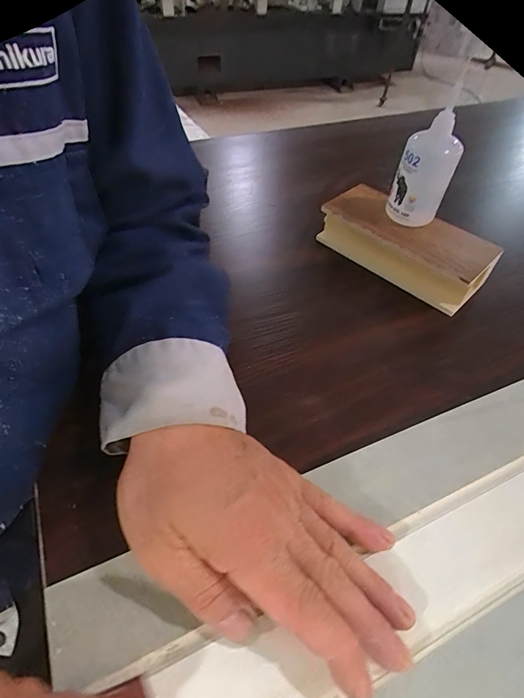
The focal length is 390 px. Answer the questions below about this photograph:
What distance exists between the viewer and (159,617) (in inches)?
7.99

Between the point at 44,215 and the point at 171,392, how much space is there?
109 mm

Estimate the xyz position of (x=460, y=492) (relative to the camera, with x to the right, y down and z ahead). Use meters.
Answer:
(0.130, 0.095, 0.257)

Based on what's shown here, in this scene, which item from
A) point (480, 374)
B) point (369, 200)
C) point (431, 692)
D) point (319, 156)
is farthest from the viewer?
point (319, 156)

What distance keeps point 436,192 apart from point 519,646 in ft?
1.118

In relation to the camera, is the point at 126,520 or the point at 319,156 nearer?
the point at 126,520

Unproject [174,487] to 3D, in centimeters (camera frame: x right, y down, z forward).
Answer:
(-4.2, 6.6, 18.6)

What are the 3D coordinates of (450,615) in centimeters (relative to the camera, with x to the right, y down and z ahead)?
(10.2, 14.5, 21.1)

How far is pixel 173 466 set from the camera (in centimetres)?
19.2

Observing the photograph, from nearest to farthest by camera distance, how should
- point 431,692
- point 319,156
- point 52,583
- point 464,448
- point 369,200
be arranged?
point 431,692 < point 52,583 < point 464,448 < point 369,200 < point 319,156

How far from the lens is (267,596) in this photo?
6.77 inches

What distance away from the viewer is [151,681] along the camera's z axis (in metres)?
0.186

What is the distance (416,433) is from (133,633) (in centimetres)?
21.4

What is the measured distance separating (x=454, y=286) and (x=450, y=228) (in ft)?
0.230

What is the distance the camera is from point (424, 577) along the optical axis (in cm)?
22.3

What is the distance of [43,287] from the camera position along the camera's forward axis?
200 millimetres

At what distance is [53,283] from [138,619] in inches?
7.10

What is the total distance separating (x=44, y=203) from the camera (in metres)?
0.188

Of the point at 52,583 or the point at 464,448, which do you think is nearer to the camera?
the point at 52,583

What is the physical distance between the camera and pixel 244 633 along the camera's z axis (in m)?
0.192

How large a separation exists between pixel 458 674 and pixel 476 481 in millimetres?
109

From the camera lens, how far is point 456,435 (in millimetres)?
284

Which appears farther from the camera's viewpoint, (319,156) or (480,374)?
(319,156)
